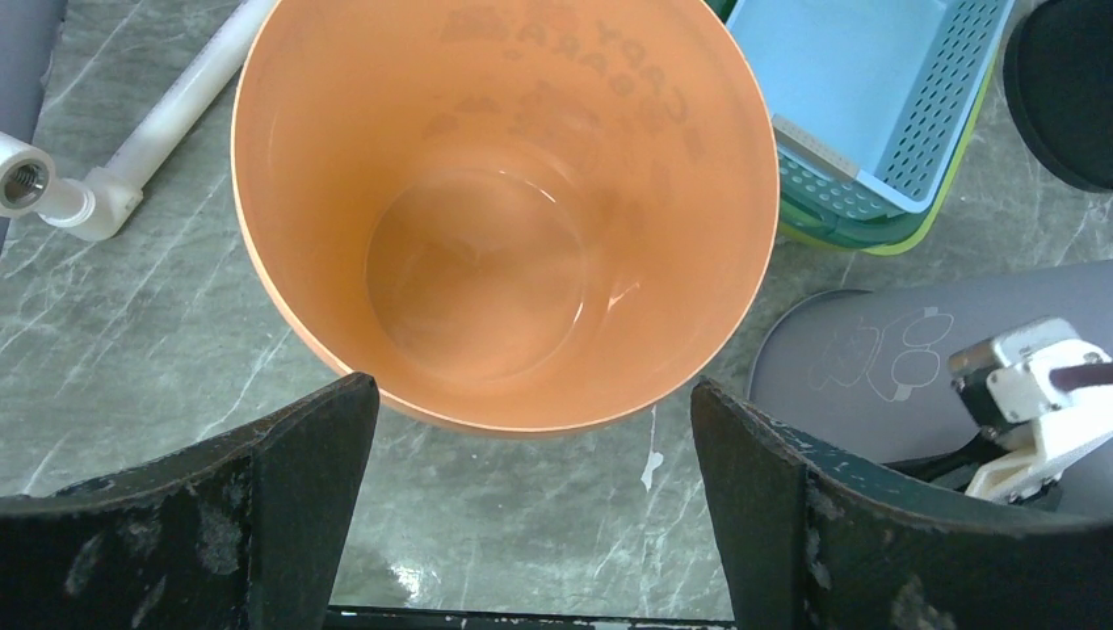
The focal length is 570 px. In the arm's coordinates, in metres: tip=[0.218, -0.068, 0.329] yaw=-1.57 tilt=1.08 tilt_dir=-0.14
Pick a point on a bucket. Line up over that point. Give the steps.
Bucket: at (504, 154)
Where the gripper would land: (446, 406)
Gap right in the image ≈ 0.035 m
Gap up in the image ≈ 0.206 m
Image right, in the arm's axes = (cos(yaw), sin(yaw)) = (cos(-1.57), sin(-1.57)) = (0.001, -1.000)
Image up, in the arm's axes = (-sin(yaw), cos(yaw)) = (1.000, 0.001)
Move = gap right * image right + gap up * image up = 0.035 * (0.001, -1.000) + 0.206 * (1.000, 0.001) = (0.206, -0.035) m
Goal = tip + move = (0.218, -0.068) + (0.206, -0.035) = (0.424, -0.103) m
Length of the move = sqrt(0.206^2 + (-0.035)^2) = 0.209 m
Lined up already (within 0.02 m)? 0.209 >= 0.02, so no
